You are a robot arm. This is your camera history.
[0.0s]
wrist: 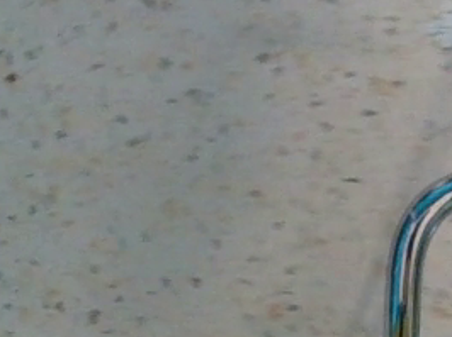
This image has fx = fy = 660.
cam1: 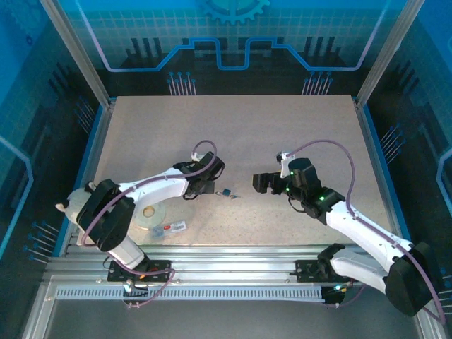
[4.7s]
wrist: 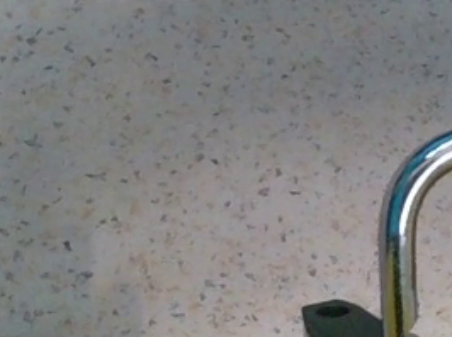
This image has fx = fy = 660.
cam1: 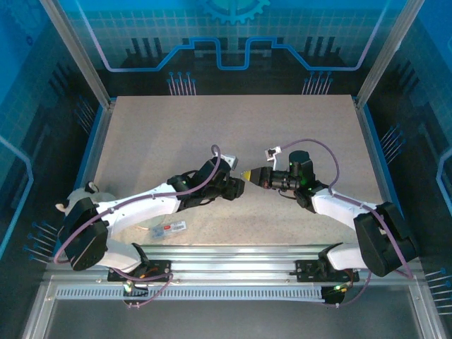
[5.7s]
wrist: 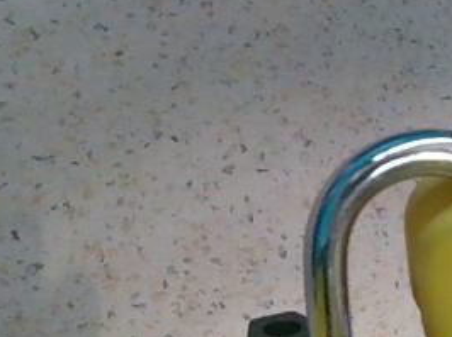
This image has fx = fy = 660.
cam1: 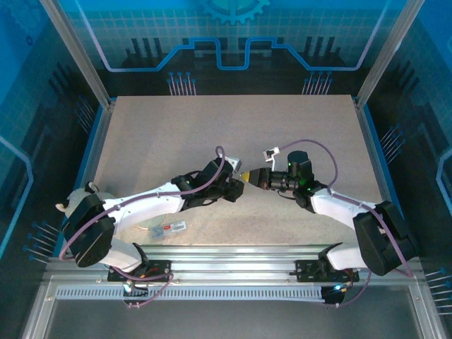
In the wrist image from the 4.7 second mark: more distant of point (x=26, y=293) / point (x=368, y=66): Point (x=368, y=66).
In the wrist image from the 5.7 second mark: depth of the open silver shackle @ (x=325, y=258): 2.7 in.
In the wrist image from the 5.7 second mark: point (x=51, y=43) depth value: 9.2 in.
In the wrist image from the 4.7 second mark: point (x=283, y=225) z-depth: 9.6 in.
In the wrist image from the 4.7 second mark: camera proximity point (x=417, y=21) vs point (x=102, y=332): Point (x=102, y=332).
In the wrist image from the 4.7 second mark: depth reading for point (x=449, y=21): 11.5 in.
